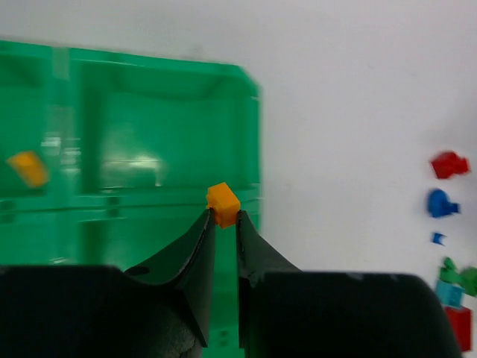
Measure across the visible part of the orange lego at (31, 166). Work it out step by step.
Real span ≈ 2.3 cm
Edge pixels: (21, 176), (40, 159)
Span in the image = sqrt((40 - 21)^2 + (176 - 159)^2) = 25 px
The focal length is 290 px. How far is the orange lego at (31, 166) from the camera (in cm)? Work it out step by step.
Distance from the camera = focal length * real span / span in the image = 290 * 2.3 / 25 = 26.7 cm
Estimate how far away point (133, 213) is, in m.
0.231
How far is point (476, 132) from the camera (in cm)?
46.9
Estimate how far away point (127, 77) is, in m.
0.252
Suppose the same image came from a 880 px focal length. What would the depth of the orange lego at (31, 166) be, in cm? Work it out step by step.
Distance from the camera = focal length * real span / span in the image = 880 * 2.3 / 25 = 81.0 cm
